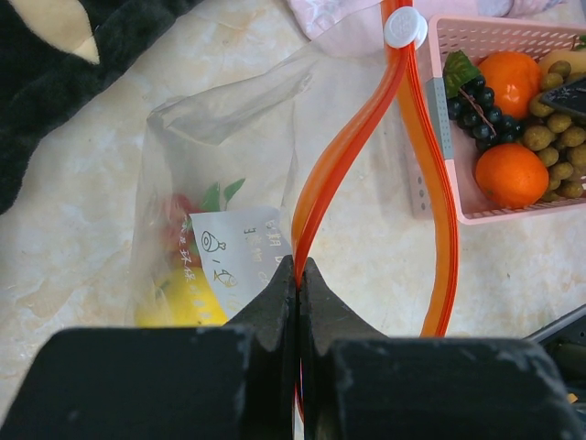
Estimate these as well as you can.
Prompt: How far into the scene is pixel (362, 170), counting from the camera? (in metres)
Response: Roughly 0.406 metres.

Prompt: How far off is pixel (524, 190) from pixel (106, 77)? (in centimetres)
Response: Straight line: 42.0 centimetres.

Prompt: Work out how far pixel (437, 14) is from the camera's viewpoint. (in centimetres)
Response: About 37.8 centimetres.

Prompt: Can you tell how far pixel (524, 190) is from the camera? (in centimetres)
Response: Depth: 38.5 centimetres.

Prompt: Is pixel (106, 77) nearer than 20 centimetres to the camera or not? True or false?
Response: false

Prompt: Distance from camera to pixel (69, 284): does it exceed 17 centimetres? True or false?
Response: true

